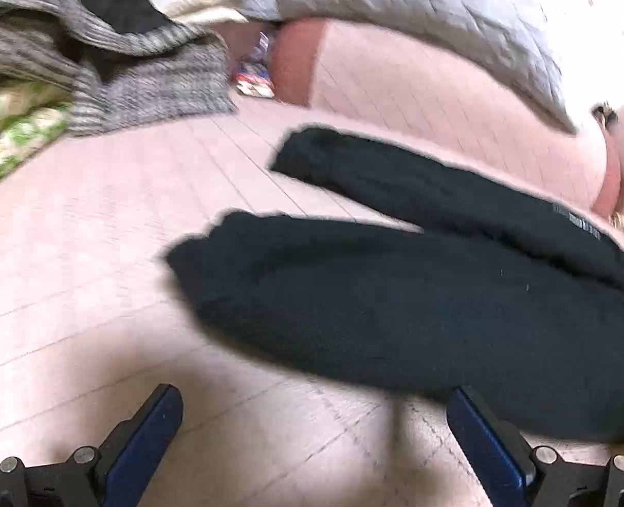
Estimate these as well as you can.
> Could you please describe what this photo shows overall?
A dark garment lies across pale pink quilted upholstery, with two gripper fingers reaching in from the bottom of the view. A grey knit item and a green and white patterned fabric are at the upper left. A light grey quilted item rests along the top, towards the right.
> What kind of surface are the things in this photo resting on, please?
They are resting on a pale pink, quilted upholstered surface.
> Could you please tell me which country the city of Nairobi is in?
Nairobi is in Kenya.
> what is distance of the point at (420, 319) to the camera
about 15.9 cm
> Less than 10 cm between the lens and the point at (73, 239)?
no
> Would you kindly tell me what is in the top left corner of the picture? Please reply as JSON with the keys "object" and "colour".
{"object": "knit fabric item", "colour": "grey"}
> Give me the range from the camera to the point at (107, 170).
about 25.1 cm
